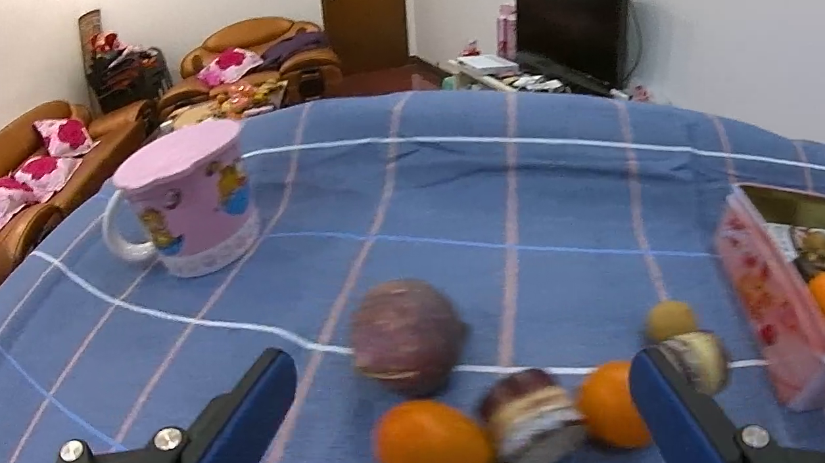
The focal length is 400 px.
**What's the grasp width for the purple fruit seen at column 408, row 332? Tell me briefly.**
Looks like 0.045 meters.

**Estimate the camera's range to the purple fruit seen at column 408, row 332. Tell me briefly.**
Depth: 0.147 meters.

**I need to know which is nearer the camera, the blue checked cloth seen at column 555, row 217 or the pink cartoon mug seen at column 185, row 184. Tell me briefly.**
Closer: the pink cartoon mug

